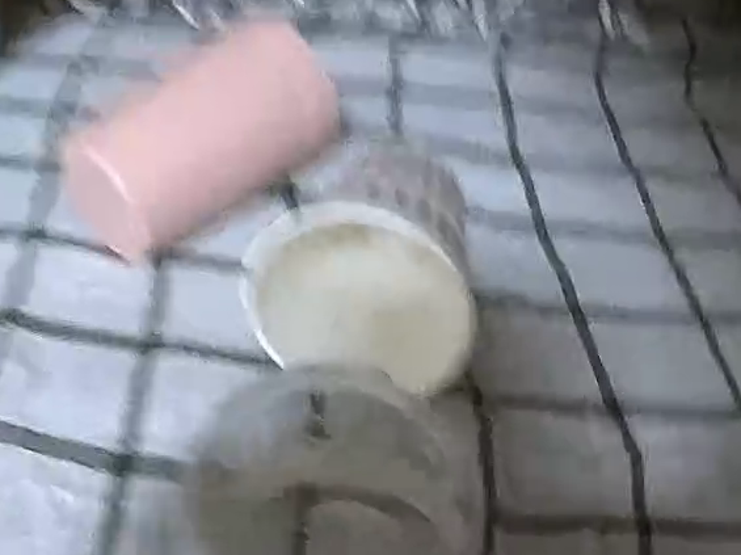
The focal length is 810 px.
**Question:** Within the camera frame, is the white paper cup at (358, 277) situated up or down from the pink cup at (248, 105)?
**Answer:** Down

**Question:** Does the pink cup at (248, 105) have to shift right or left so it's in the horizontal middle of the photo?
**Answer:** Right

**Question:** Is the gripper opening of 10 cm too narrow to fit around the pink cup at (248, 105)? Write 1 for yes and 0 for no.
**Answer:** 0

